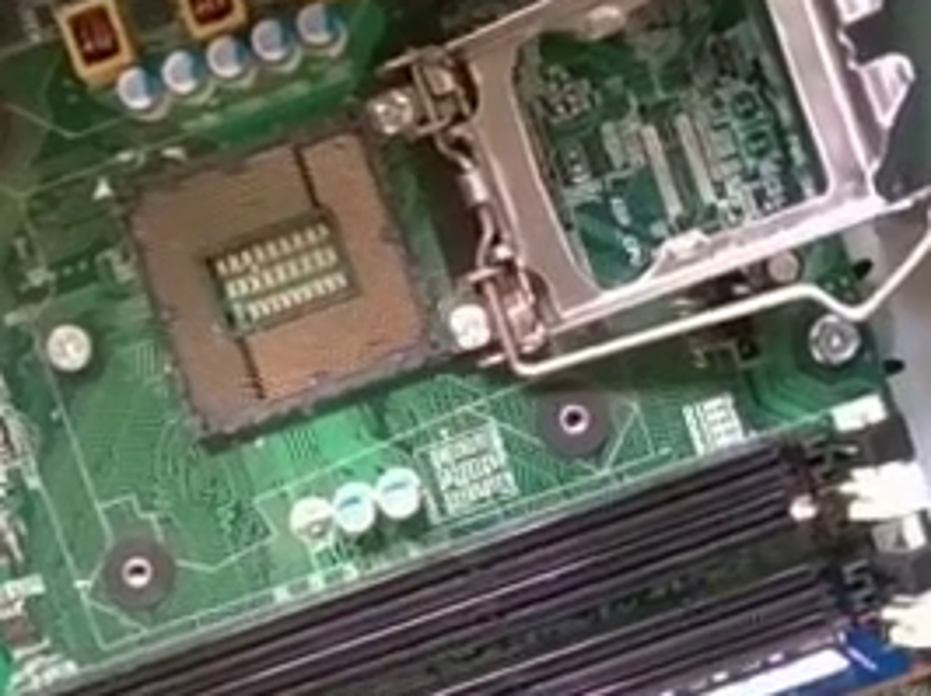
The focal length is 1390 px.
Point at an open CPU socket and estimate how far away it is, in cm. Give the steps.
Position in the image: (274, 274)
Opposite edges: (238, 159), (323, 400)
Size in the image = sqrt((323 - 238)**2 + (400 - 159)**2) = 256 px
Real size ~ 4.0 cm
Depth = focal length * real size / size in the image = 1390 * 4.0 / 256 = 21.7 cm
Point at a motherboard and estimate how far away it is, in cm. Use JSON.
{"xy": [131, 529], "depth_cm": 22.6}
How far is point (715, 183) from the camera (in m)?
0.22
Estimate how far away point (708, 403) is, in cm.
22.4
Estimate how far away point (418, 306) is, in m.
0.22
